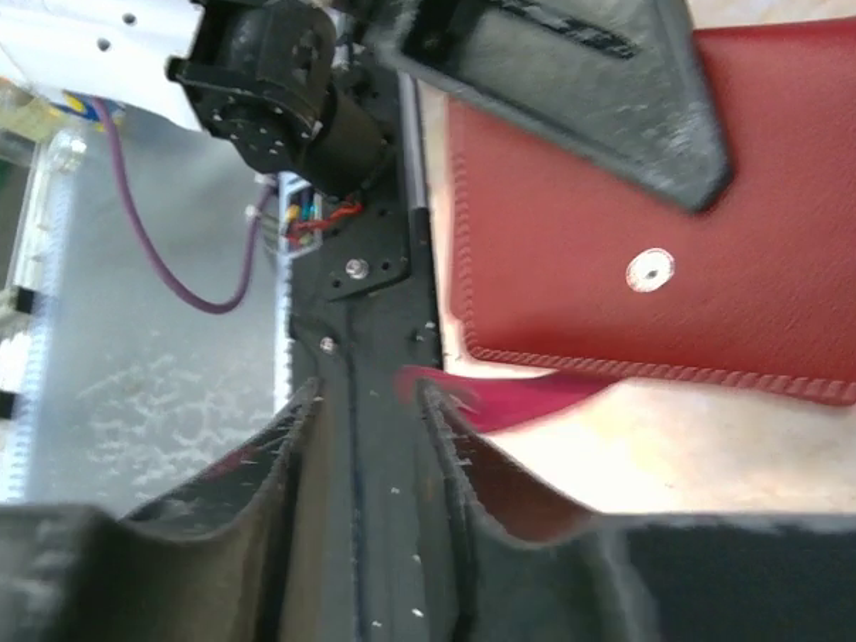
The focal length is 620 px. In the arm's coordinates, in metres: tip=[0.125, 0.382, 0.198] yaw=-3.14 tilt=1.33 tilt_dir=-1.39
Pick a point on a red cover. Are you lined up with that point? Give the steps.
Red cover: pixel (794, 302)
Where the gripper would land if it went straight down: (597, 475)
Offset right in the image ≈ 0.090 m
Offset up in the image ≈ 0.009 m
Image right, in the arm's axes = (cos(yaw), sin(yaw)) = (cos(-3.14), sin(-3.14)) = (-1.000, -0.002)
Image up, in the arm's axes = (-sin(yaw), cos(yaw)) = (0.002, -1.000)
Move = offset right × image right + offset up × image up = 0.090 × (-1.000, -0.002) + 0.009 × (0.002, -1.000) = (-0.090, -0.009) m
Goal = tip + move = (0.125, 0.382) + (-0.090, -0.009) = (0.035, 0.373) m
Length of the move = √((-0.090)² + (-0.009)²) = 0.090 m
Lined up (within 0.02 m)? 0.090 ≥ 0.02, so no
